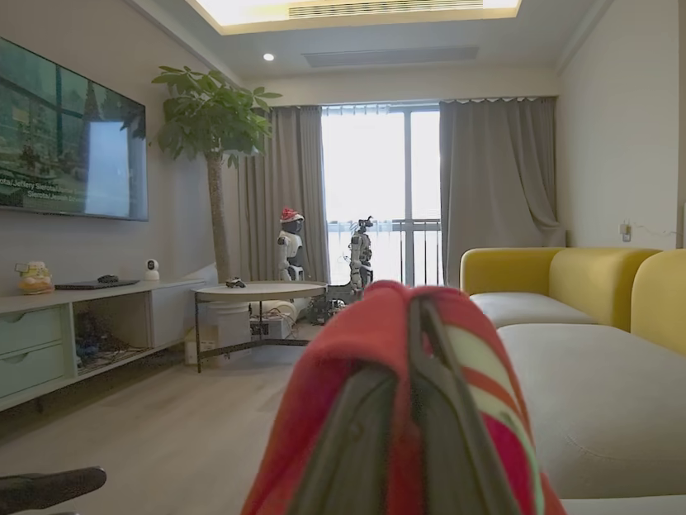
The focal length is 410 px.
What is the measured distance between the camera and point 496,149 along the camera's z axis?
3.557 m

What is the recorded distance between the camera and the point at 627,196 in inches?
84.00

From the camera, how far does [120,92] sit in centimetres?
266.1

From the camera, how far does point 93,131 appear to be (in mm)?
2385

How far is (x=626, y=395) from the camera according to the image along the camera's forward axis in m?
0.849

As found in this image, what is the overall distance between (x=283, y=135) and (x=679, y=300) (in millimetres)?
3545

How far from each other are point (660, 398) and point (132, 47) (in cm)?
331.1

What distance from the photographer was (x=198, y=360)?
2.376 m

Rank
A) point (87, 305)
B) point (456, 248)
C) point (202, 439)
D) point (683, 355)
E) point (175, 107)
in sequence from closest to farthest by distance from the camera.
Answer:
point (683, 355) → point (202, 439) → point (87, 305) → point (175, 107) → point (456, 248)

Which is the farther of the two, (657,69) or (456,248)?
(456,248)

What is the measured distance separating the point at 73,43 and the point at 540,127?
3.441 meters

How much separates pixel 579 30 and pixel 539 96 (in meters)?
0.709

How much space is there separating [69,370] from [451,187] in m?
2.987

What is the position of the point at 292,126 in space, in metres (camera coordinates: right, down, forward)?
(-0.477, -1.275, 4.036)

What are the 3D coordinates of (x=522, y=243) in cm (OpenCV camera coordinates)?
(155.6, -11.8, 338.6)

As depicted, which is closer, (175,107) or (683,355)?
(683,355)

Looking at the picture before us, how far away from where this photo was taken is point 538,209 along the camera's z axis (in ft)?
11.095

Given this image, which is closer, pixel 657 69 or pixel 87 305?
pixel 657 69

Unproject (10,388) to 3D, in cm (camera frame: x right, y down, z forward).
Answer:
(-117.7, 46.6, 163.2)

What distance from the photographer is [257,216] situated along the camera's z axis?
3942 mm

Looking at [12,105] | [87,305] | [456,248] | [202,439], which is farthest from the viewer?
[456,248]

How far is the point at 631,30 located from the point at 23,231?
3.353 metres

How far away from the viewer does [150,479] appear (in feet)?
4.490
